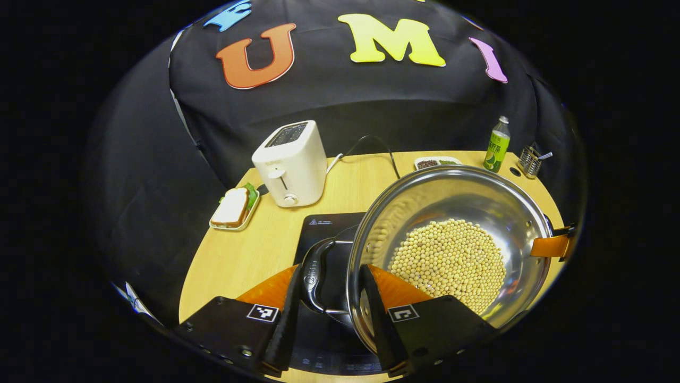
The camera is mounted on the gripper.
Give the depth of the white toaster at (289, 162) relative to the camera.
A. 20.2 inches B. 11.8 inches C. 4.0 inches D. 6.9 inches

B

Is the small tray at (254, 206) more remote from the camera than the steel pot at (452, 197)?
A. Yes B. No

A

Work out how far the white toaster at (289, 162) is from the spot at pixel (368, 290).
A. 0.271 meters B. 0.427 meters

A

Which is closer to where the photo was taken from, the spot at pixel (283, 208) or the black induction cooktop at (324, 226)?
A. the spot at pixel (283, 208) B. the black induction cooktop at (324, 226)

B

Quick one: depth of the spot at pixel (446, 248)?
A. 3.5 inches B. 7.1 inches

B

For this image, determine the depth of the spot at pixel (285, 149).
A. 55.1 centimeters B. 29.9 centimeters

B

